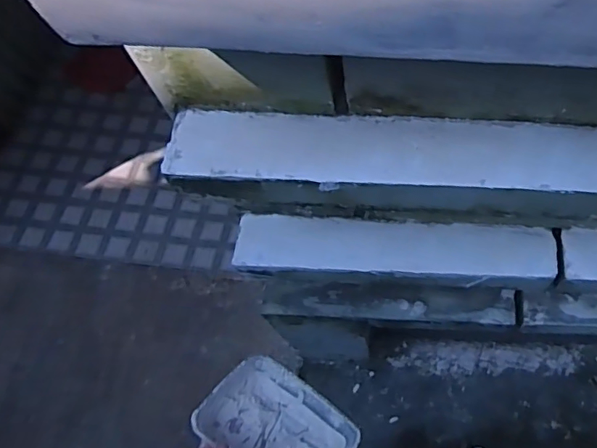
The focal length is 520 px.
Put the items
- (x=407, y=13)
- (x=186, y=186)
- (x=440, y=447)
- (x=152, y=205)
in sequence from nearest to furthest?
1. (x=407, y=13)
2. (x=186, y=186)
3. (x=440, y=447)
4. (x=152, y=205)

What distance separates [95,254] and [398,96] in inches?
60.02

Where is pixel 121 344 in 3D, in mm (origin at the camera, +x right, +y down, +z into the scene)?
(-516, 371, 1734)

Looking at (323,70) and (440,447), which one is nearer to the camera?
(323,70)

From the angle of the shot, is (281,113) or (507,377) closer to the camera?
(281,113)

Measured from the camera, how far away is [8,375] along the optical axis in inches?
67.21

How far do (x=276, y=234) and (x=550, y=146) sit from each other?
48.1cm

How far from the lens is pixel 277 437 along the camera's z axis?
626 mm

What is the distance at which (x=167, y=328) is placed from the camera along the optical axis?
5.713ft

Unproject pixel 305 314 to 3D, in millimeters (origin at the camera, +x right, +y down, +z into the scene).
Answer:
(24, 188, 1093)

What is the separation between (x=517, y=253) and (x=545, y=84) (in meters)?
0.34

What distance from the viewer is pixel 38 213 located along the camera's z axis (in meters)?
2.00

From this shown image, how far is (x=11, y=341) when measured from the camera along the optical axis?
174.0cm

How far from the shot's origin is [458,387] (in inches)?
56.57

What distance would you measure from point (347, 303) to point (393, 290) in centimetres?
10.3

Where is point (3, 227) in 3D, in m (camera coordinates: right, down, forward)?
(-0.931, 0.015, 1.953)

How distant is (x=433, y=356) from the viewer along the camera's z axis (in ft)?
4.86

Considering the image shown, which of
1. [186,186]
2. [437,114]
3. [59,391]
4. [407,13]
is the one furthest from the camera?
[59,391]

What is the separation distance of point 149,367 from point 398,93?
1.38m

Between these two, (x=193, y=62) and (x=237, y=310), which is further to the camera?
(x=237, y=310)

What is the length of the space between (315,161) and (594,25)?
0.34 metres

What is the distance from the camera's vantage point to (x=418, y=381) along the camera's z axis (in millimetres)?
1468

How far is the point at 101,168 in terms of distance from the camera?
2063 millimetres
